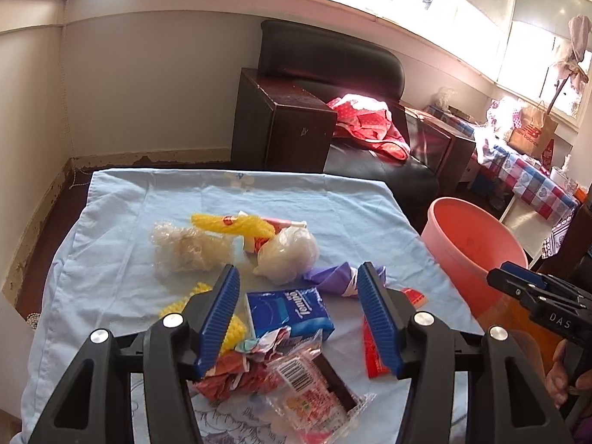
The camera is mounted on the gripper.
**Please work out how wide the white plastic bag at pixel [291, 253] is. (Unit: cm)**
Maybe 5 cm.

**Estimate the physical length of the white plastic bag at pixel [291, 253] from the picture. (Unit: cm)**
close to 7 cm

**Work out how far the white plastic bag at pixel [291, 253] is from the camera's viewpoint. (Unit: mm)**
Looks like 261 mm.

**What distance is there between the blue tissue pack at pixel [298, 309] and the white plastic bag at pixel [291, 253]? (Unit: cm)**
They're about 6 cm apart.

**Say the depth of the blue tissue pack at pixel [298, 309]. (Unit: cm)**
Approximately 23 cm.

